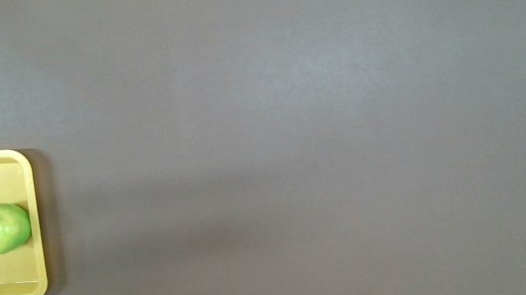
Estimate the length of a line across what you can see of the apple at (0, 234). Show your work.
True size ≈ 8.0 cm
Endpoints: (0, 204), (0, 253)
Apparent size = 253 − 204 = 49 px
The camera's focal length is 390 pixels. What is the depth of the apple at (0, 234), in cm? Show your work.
Distance from the camera = focal length × true size ÷ apparent size = 390 × 8.0 ÷ 49 = 63.7 cm
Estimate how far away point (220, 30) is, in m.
0.61
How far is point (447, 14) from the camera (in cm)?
60.1
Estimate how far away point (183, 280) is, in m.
0.68
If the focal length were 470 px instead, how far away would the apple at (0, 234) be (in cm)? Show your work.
Distance from the camera = focal length × true size ÷ apparent size = 470 × 8.0 ÷ 49 = 76.7 cm
